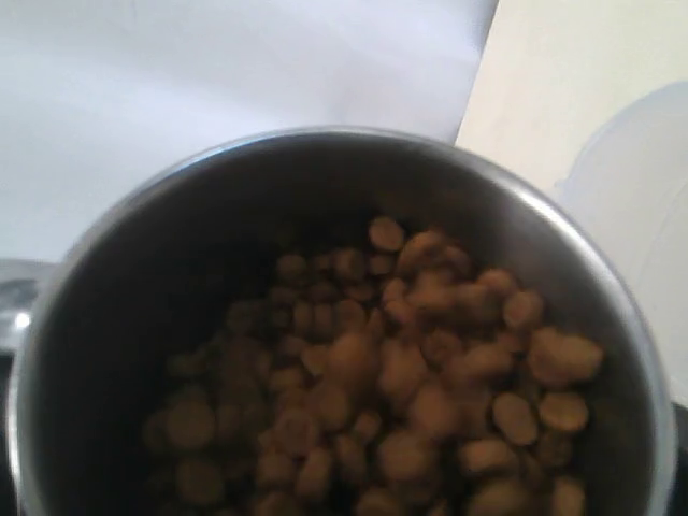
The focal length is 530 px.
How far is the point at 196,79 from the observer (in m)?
0.351

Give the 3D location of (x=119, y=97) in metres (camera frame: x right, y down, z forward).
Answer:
(-0.139, -0.086, 0.335)

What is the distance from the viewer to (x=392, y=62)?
1.367 ft

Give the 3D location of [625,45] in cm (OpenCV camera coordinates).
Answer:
(18.0, -12.0, 33.9)

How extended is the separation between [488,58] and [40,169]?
0.354 m

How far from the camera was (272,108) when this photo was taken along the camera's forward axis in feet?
1.254

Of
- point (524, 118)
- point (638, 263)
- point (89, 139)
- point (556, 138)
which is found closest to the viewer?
point (638, 263)

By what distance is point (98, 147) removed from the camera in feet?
1.110

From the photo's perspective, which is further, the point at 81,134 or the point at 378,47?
the point at 378,47

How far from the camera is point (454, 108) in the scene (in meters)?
0.464

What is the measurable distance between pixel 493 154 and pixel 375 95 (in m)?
0.108

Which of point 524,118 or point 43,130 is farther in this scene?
point 524,118

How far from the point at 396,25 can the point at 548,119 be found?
0.440 ft

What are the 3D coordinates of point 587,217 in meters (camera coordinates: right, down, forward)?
(0.159, -0.011, 0.344)

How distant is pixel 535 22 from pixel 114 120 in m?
0.317

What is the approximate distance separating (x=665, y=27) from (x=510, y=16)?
147 millimetres

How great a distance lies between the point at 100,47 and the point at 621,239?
0.335 m

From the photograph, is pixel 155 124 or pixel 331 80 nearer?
pixel 155 124

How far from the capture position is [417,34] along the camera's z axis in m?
0.418

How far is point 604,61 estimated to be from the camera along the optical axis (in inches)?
13.83

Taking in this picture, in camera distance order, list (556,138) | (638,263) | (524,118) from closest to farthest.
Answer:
(638,263)
(556,138)
(524,118)

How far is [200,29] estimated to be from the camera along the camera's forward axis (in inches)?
13.47

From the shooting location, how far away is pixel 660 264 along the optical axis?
298mm
